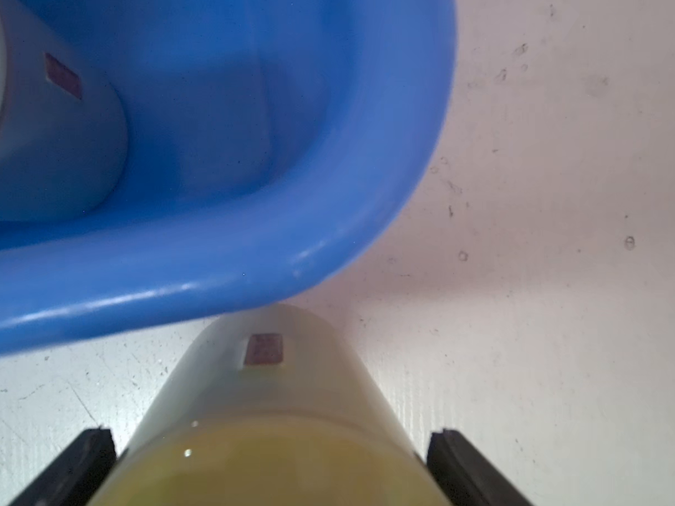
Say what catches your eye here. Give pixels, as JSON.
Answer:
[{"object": "tea canister", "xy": [265, 369]}]

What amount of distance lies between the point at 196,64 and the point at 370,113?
0.485 ft

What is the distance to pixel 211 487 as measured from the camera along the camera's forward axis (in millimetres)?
61

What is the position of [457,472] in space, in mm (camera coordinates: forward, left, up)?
(88, -25, -45)

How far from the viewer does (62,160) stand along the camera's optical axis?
0.129 m

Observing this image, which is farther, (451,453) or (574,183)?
(574,183)

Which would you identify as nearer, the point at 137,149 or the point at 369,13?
the point at 369,13

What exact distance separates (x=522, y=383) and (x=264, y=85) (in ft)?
0.618

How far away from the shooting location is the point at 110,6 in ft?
0.568

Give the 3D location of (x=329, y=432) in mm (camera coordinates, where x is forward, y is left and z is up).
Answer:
(68, 2, -30)

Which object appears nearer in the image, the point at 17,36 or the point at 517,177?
the point at 17,36

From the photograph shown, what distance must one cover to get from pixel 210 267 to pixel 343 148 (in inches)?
1.31

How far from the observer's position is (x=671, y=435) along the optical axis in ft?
0.694

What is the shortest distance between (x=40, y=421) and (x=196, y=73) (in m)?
0.190

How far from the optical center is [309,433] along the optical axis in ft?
0.220

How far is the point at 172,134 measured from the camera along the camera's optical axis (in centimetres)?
17.9

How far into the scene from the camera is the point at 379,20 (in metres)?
0.070

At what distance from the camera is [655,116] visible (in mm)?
205
